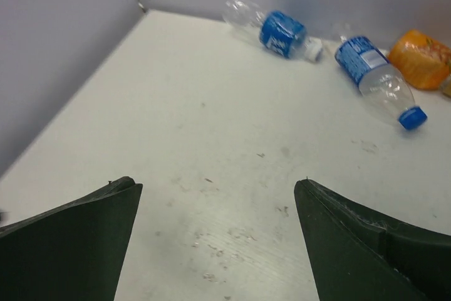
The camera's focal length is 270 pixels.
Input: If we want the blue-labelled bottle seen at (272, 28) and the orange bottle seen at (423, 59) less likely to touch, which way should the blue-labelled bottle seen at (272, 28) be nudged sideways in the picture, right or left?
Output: left
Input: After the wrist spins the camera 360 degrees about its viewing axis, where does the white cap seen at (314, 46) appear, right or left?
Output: right
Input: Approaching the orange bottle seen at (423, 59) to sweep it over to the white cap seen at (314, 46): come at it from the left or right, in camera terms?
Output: right
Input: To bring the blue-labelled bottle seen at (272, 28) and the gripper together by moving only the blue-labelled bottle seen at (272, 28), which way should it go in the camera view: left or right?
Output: left
